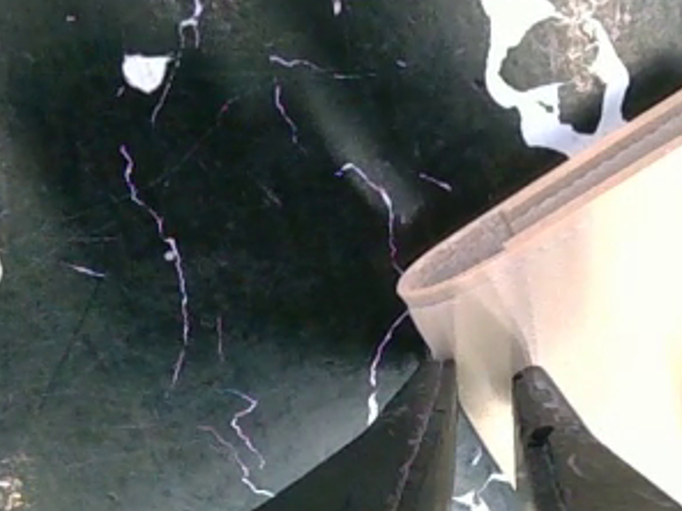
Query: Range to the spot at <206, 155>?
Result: about 13.3 cm
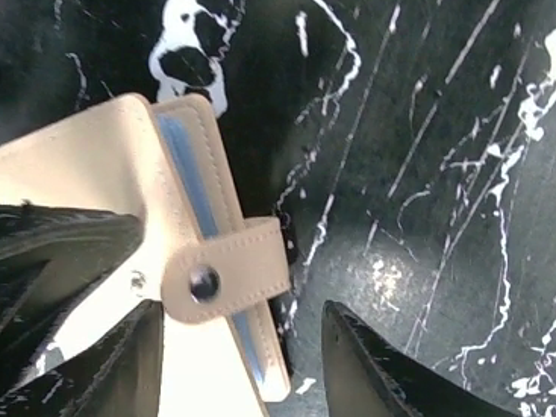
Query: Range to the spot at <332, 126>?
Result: about 17.2 cm
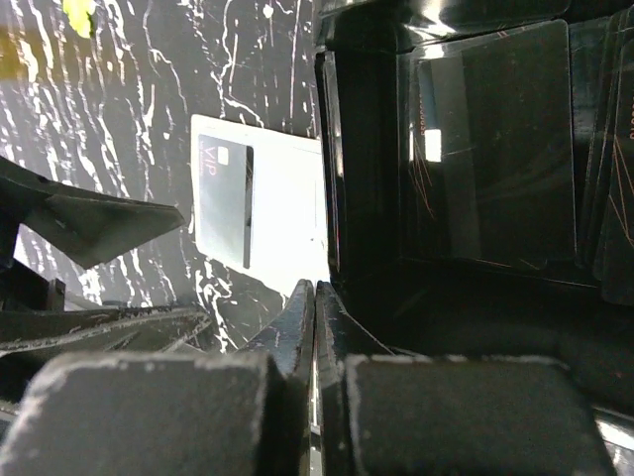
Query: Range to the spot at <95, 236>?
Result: about 24.9 cm
